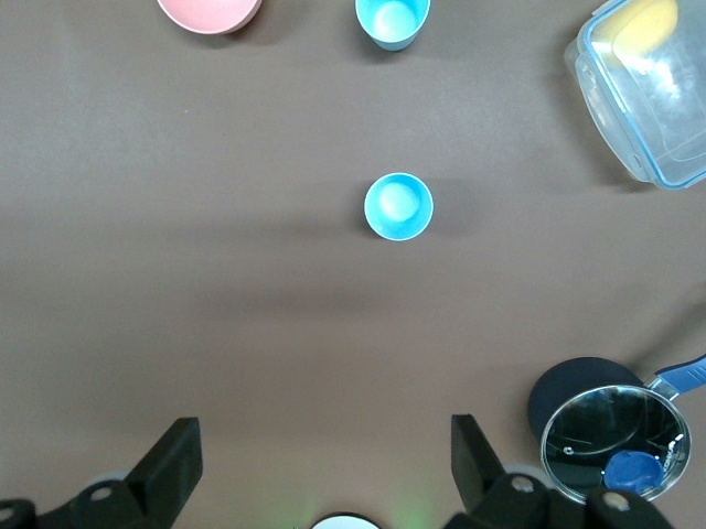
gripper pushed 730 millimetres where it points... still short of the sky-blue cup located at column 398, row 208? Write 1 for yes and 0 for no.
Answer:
0
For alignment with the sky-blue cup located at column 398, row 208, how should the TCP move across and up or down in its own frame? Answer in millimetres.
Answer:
right by 69 millimetres; up by 88 millimetres
